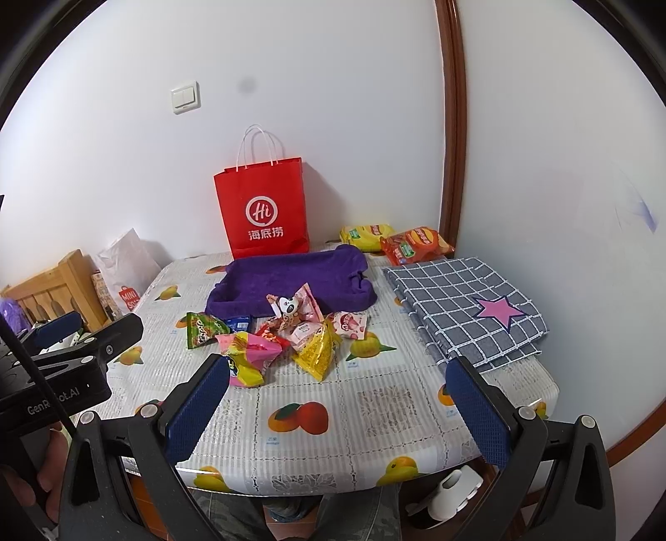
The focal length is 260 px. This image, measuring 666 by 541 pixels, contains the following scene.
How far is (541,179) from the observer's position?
15.08 inches

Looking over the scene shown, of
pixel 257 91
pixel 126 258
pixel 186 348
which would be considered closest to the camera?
pixel 186 348

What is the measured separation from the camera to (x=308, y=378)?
1.211 ft

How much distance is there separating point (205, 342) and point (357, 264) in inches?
14.80

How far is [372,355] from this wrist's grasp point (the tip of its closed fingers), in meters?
0.293

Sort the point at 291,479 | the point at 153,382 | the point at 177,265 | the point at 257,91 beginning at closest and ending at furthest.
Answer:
the point at 291,479
the point at 153,382
the point at 257,91
the point at 177,265

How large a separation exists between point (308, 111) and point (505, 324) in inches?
27.49

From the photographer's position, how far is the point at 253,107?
0.555 metres

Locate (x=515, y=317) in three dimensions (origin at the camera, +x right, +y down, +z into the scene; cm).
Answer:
(33.9, 6.5, 40.3)

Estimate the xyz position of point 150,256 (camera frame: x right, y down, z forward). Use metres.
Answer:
(-0.632, -0.094, 0.694)

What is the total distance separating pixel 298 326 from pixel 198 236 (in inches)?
21.48

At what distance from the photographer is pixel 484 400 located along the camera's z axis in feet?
0.243

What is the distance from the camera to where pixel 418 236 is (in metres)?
0.668

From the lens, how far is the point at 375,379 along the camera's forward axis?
14.31 inches

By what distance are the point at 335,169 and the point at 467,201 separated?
0.424 metres

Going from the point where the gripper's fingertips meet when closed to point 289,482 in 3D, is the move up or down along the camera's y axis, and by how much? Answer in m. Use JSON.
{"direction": "down", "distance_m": 0.201}

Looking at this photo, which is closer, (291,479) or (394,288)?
(291,479)

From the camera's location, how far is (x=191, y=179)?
638mm

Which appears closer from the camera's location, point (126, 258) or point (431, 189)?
point (126, 258)

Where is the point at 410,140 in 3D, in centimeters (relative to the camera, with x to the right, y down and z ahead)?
(21.8, -43.3, 66.9)

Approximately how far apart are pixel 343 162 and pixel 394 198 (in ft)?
0.665

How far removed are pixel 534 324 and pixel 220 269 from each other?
2.597 ft

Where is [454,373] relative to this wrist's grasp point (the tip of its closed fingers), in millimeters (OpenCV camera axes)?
(50, 3, -29)

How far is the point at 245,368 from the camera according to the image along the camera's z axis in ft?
1.136

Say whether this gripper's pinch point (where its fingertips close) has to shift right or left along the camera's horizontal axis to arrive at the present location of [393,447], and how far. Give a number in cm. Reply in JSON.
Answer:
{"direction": "right", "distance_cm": 6.7}

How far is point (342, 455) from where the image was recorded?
0.868 feet

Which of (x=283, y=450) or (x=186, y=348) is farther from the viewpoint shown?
(x=186, y=348)
